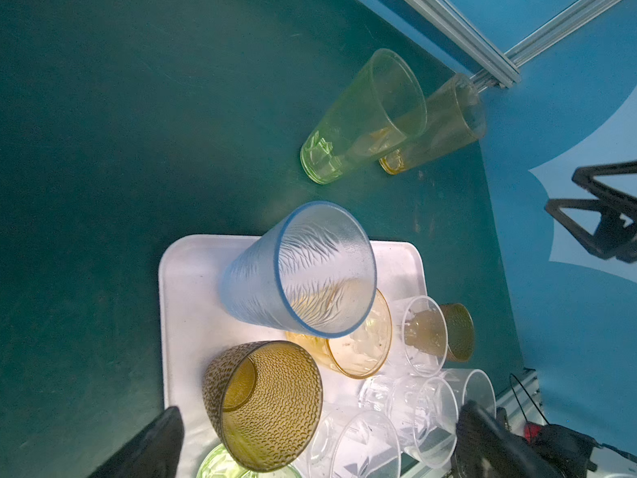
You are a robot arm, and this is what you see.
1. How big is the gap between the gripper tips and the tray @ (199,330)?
191mm.
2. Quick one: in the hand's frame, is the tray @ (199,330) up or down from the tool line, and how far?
Down 78mm.
